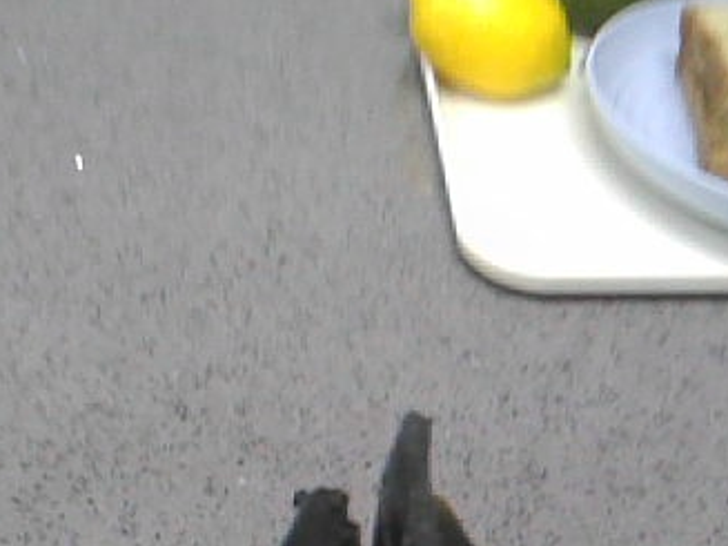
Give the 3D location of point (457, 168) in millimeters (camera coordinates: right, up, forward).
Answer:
(42, 47, 496)

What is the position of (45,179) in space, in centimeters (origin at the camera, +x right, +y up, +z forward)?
(-13.7, 4.0, 47.8)

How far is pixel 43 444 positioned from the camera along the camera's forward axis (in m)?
0.353

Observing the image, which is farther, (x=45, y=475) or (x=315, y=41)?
(x=315, y=41)

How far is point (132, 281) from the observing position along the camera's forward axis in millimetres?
424

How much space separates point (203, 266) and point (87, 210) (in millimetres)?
63

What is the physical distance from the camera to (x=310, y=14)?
2.040ft

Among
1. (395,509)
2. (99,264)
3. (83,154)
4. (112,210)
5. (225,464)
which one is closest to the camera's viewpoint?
(395,509)

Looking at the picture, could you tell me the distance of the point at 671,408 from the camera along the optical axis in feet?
1.238

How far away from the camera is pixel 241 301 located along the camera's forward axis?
0.416m

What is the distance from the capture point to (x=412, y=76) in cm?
57.1

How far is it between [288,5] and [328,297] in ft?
0.876

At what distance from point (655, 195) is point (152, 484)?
26.5 centimetres

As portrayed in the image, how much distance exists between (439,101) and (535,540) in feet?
0.890

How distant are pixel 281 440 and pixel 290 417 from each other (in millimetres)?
11

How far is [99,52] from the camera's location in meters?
0.574

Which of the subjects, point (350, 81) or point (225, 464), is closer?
point (225, 464)

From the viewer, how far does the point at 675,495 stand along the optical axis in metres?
0.345

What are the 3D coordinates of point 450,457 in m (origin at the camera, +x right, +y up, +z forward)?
(0.028, -0.061, 0.354)

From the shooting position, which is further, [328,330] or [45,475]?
[328,330]

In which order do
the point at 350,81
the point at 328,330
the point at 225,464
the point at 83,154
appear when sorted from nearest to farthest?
the point at 225,464
the point at 328,330
the point at 83,154
the point at 350,81

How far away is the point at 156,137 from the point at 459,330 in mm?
188

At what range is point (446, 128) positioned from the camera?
20.66 inches
